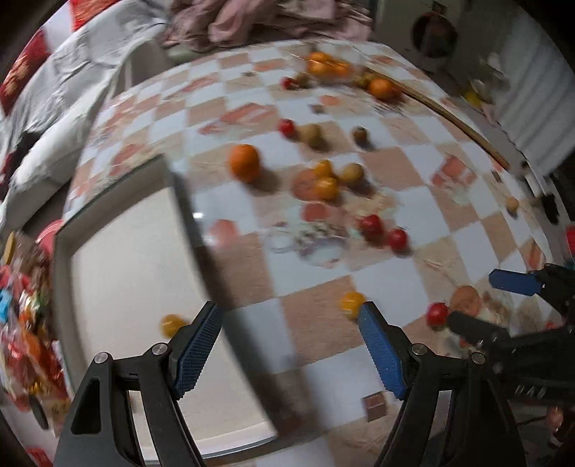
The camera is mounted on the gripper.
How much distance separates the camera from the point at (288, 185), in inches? 8.7 inches from the camera.
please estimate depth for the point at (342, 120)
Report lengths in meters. Depth: 0.258 meters.
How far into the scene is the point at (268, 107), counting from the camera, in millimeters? Approximately 270 millimeters.
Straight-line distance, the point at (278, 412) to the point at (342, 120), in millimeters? Around 336 millimeters, point to point.
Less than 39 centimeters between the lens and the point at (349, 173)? yes
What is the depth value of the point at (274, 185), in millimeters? Maybe 222 millimeters.
